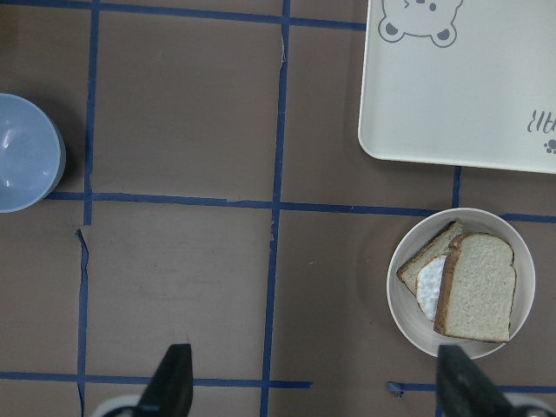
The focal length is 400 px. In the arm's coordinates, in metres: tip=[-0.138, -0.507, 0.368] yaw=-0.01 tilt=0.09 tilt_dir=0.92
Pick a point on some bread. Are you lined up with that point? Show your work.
Bread: pixel (478, 287)
Where the gripper would land: (275, 243)
Error right in the picture ≈ 0.254 m
Error up in the picture ≈ -0.053 m
Picture right, in the arm's axes = (cos(yaw), sin(yaw)) = (cos(-0.01), sin(-0.01)) = (1.000, -0.010)
Picture up, in the arm's axes = (-sin(yaw), cos(yaw)) = (0.010, 1.000)
Move = error right · picture right + error up · picture up = 0.254 · (1.000, -0.010) + (-0.053) · (0.010, 1.000) = (0.253, -0.056) m
Target = tip + move = (-0.138, -0.507) + (0.253, -0.056) = (0.115, -0.563) m
Distance to move = √(0.253² + (-0.056)²) = 0.259 m
Lined up (within 0.02 m)? 0.259 ≥ 0.02, so no
